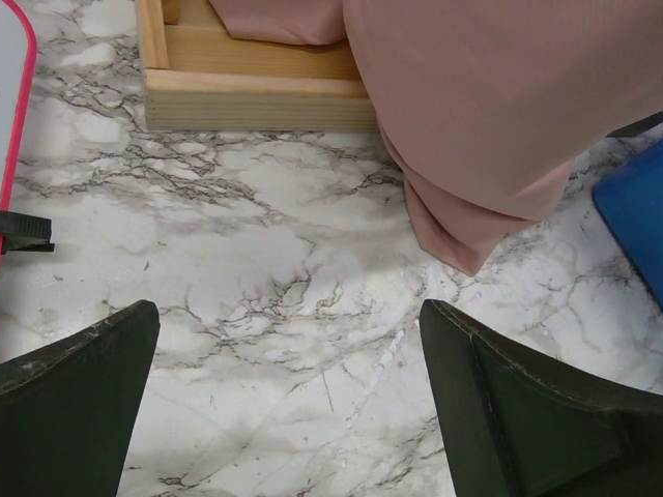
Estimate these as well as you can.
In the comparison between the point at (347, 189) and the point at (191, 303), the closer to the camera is the point at (191, 303).
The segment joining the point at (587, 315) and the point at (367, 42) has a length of 33.9 cm.
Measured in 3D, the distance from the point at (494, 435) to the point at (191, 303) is 25.6 cm.
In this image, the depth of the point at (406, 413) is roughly 34.7 cm.
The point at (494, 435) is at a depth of 9.3 cm.
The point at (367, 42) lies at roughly 29.6 cm from the camera.
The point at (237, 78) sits 31.9 cm from the camera.
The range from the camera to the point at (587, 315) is 44.6 cm.
